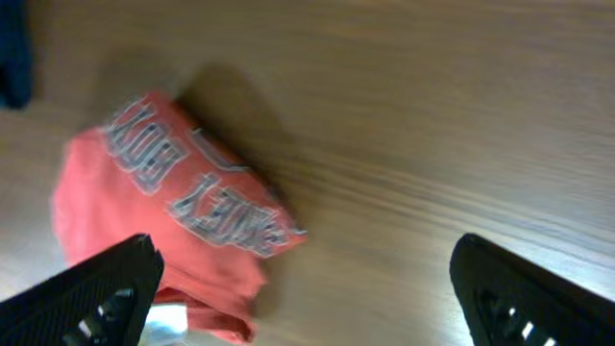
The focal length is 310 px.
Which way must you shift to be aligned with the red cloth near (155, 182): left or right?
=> left
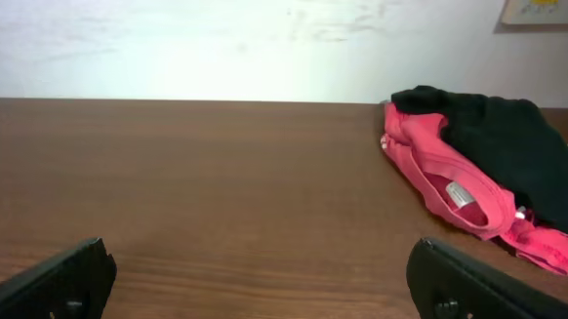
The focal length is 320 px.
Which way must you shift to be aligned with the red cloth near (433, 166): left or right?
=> right
